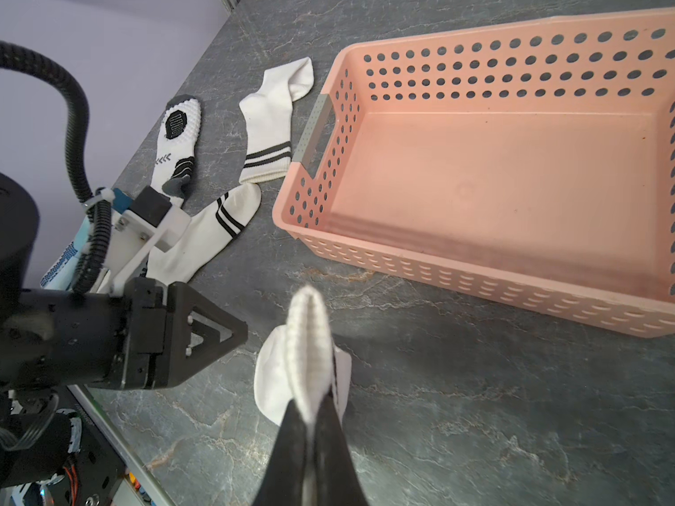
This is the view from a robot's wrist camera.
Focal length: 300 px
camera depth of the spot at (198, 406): 30 cm
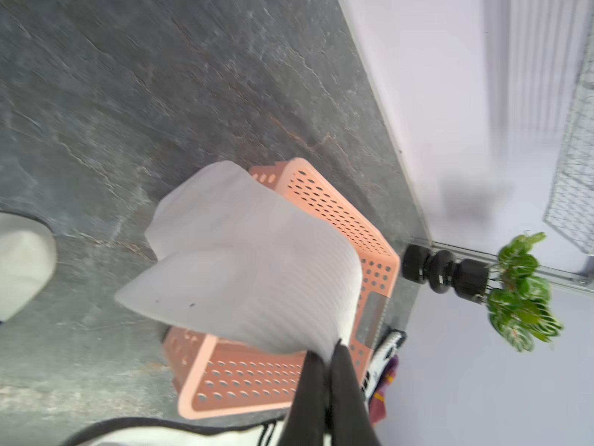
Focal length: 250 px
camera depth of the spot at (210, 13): 23 cm
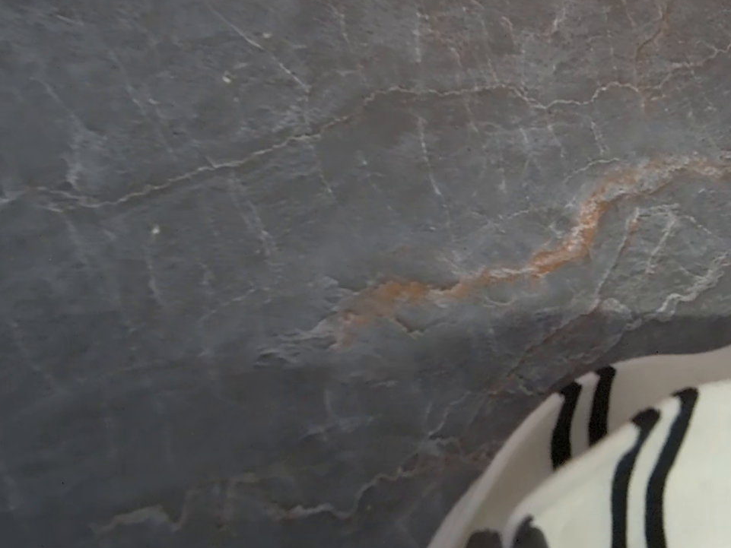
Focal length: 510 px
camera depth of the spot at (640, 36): 16 cm
